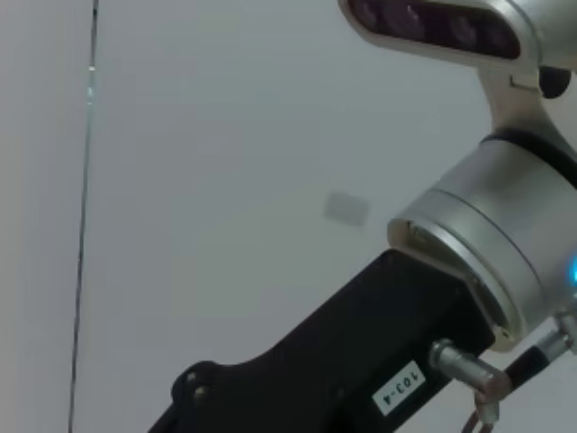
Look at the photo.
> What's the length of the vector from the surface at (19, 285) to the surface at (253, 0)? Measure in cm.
26.1 centimeters
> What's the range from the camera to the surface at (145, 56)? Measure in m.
0.846 meters
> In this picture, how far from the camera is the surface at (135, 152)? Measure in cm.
84.6 centimeters
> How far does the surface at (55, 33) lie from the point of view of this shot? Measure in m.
0.802 meters
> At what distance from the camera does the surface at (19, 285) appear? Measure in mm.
771 millimeters
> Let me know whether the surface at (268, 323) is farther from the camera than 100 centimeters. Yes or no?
No
